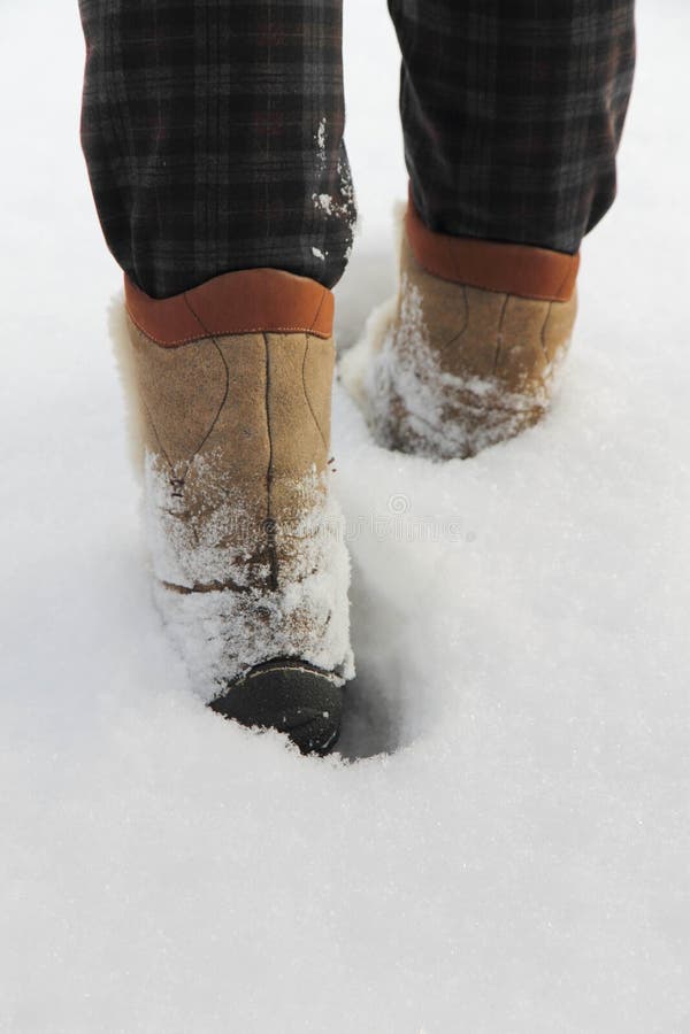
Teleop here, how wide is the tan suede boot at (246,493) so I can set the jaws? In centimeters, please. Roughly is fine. about 12 centimeters
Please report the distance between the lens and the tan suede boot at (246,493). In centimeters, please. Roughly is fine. about 97 centimeters
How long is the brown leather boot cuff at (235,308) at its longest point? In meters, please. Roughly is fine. about 0.13 meters
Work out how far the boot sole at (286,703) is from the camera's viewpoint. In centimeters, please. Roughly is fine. about 98 centimeters
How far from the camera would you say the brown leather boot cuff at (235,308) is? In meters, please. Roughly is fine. about 0.94 meters
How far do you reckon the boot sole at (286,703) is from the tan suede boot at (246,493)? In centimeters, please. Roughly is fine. about 14 centimeters
